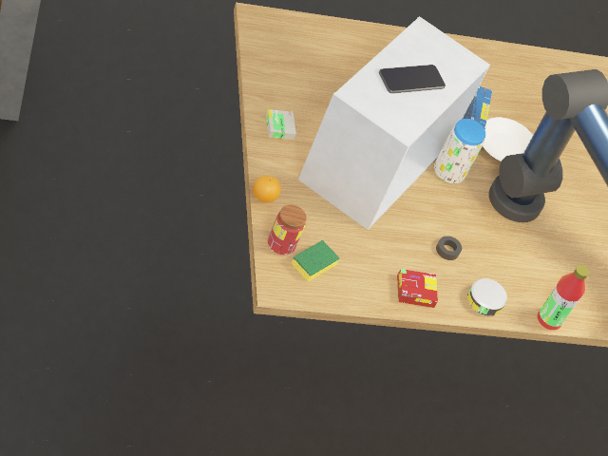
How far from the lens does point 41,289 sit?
169.15 inches

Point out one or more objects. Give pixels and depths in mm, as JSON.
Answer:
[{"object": "box", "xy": [280, 124], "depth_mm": 3588}]

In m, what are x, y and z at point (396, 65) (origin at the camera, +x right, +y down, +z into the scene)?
(0.207, -0.365, 3.419)

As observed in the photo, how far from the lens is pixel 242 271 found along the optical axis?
4.528 meters

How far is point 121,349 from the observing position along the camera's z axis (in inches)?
167.08

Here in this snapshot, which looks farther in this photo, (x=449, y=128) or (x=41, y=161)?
(x=41, y=161)

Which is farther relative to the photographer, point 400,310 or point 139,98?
point 139,98

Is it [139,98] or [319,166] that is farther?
[139,98]

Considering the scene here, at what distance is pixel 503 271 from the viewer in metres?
3.519

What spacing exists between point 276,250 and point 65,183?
54.09 inches

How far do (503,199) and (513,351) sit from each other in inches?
43.51

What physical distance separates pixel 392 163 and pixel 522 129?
605mm

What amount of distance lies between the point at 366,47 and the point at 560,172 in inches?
24.64

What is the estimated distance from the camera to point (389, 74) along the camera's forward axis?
338.0 centimetres

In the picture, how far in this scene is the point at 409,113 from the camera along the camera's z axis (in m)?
3.333

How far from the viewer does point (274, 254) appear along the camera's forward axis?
11.052 feet

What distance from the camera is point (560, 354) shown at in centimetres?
465.6

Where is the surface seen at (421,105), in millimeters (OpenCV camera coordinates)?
(258, -268, 3358)
